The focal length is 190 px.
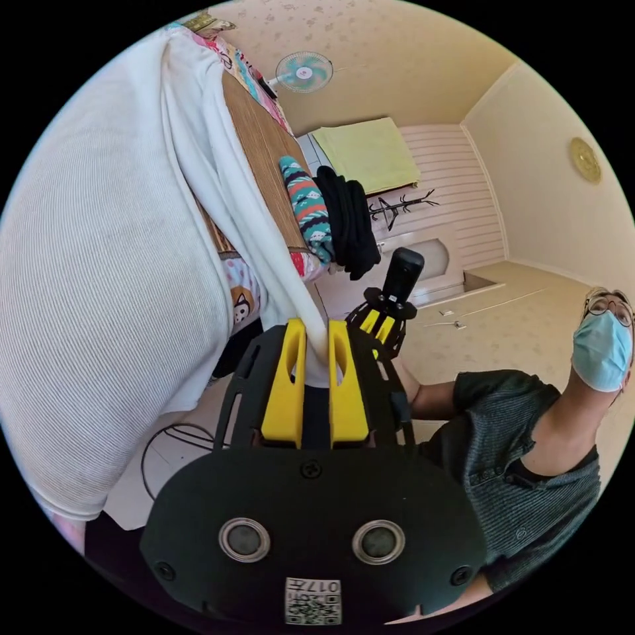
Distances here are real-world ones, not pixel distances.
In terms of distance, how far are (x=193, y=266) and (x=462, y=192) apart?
11.171 feet

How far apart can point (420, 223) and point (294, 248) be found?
259.3cm

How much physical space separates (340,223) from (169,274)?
56.4cm

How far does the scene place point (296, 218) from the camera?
0.570 metres

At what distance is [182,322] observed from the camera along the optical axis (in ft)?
0.462

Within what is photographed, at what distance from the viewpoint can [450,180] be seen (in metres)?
1.833

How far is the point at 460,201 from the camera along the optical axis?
1.931m

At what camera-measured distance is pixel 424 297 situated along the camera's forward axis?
100.80 inches

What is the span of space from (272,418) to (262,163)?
0.612 metres

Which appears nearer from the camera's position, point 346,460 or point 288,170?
point 346,460

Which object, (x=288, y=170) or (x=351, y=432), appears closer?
(x=351, y=432)

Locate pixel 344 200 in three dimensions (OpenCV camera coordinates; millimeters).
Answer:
(87, -441, 576)

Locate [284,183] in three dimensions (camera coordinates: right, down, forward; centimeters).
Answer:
(-12.8, -51.5, 56.4)

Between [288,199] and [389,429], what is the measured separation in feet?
2.294

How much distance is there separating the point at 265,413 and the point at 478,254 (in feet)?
11.418

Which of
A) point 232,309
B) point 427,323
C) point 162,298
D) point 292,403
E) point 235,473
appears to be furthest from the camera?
point 427,323

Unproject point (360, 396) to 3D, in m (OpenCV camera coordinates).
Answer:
(0.017, 0.031, 0.075)

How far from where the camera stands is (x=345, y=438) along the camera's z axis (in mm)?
60

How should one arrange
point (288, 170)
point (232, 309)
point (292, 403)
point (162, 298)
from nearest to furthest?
1. point (292, 403)
2. point (162, 298)
3. point (232, 309)
4. point (288, 170)

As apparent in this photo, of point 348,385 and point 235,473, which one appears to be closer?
point 235,473

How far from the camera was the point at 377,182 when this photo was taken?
69.93 inches

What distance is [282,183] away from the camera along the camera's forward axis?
1.776 ft

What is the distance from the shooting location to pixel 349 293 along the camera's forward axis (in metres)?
2.808
